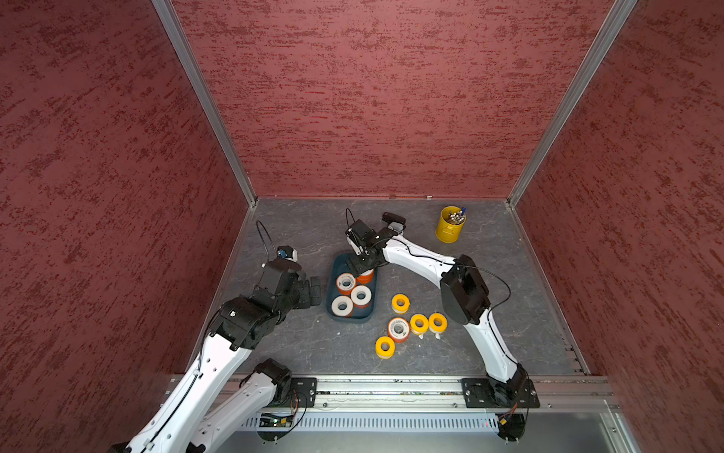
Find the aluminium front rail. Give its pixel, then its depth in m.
(333, 393), 0.768 m
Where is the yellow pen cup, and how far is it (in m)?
(452, 218), 0.943 m
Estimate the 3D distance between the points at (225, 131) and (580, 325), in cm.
138.5
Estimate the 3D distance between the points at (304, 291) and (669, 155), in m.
0.885
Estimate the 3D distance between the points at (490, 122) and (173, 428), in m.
1.131
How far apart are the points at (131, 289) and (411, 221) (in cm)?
90.7
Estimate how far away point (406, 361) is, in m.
0.813
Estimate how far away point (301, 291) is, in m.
0.633
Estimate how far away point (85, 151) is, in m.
0.538
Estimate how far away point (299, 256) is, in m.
1.042
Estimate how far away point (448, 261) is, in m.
0.598
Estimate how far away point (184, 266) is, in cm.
83.1
